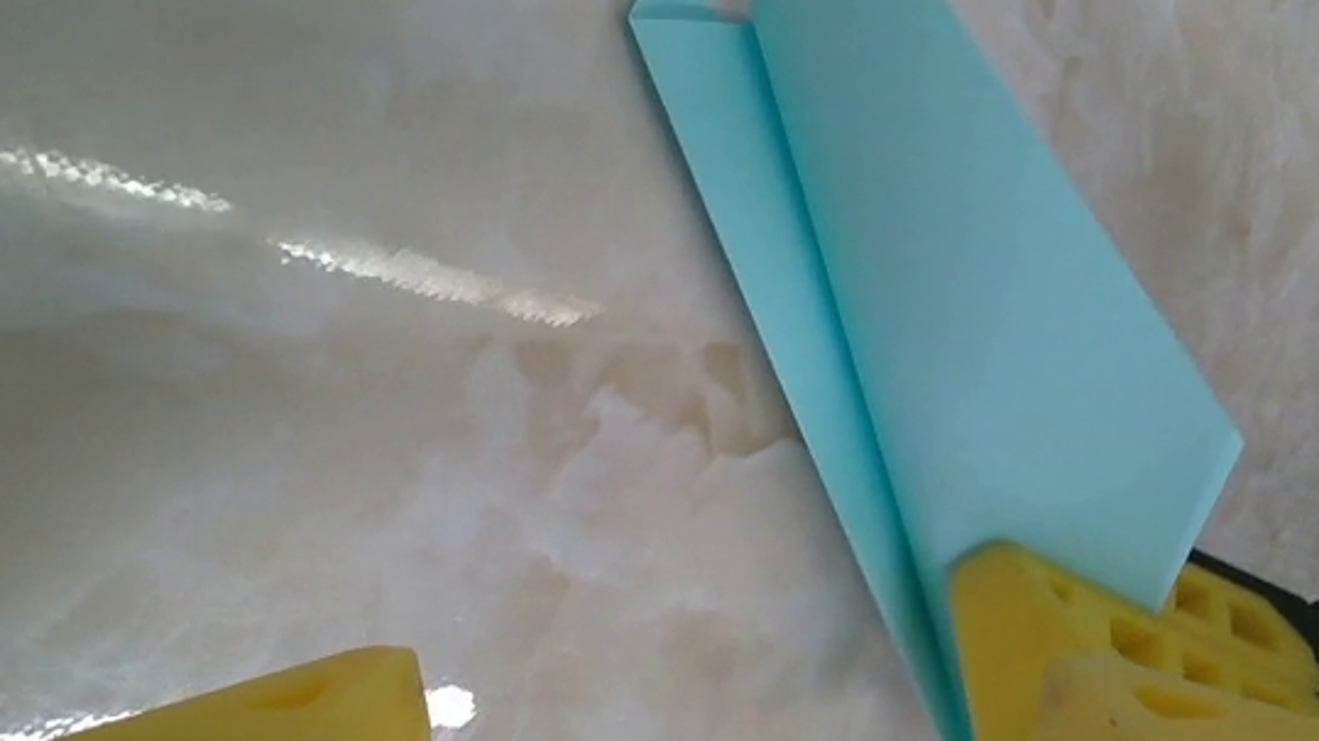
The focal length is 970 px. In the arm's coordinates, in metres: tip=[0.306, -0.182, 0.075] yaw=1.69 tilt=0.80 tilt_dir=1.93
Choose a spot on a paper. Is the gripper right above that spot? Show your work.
Paper: pixel (989, 382)
Spot straight below the gripper: (427, 504)
Gap right in the image: about 0.081 m
Gap up in the image: about 0.008 m
Image right, in the arm's axes = (cos(yaw), sin(yaw)) = (cos(1.69), sin(1.69)) = (-0.119, 0.993)
Image up, in the arm's axes = (-sin(yaw), cos(yaw)) = (-0.993, -0.119)
Move = gap right * image right + gap up * image up = 0.081 * (-0.119, 0.993) + 0.008 * (-0.993, -0.119) = (-0.018, 0.079) m
Target = tip + move = (0.306, -0.182) + (-0.018, 0.079) = (0.288, -0.103) m
Length of the move = sqrt((-0.018)^2 + 0.079^2) = 0.081 m
Lined up (within 0.02 m)? 0.081 >= 0.02, so no
